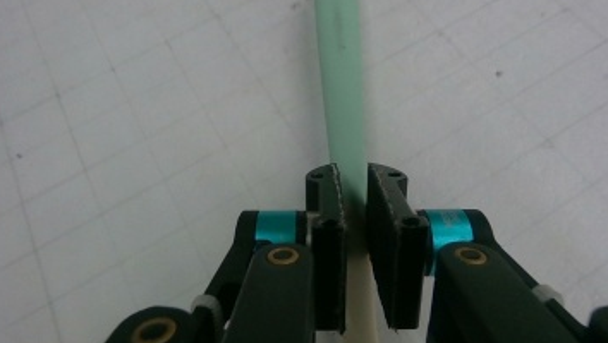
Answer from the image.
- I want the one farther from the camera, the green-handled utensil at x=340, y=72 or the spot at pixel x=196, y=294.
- the green-handled utensil at x=340, y=72
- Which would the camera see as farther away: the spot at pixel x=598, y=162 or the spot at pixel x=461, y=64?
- the spot at pixel x=461, y=64
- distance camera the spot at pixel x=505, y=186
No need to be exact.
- about 5 inches
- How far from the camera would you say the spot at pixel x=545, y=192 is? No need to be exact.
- about 5 inches
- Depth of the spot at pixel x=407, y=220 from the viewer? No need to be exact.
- about 3 inches
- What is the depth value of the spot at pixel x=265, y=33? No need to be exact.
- about 6 inches
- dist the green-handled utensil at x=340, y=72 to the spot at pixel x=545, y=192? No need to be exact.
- about 3 inches
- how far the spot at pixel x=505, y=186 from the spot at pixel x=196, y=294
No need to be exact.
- about 4 inches
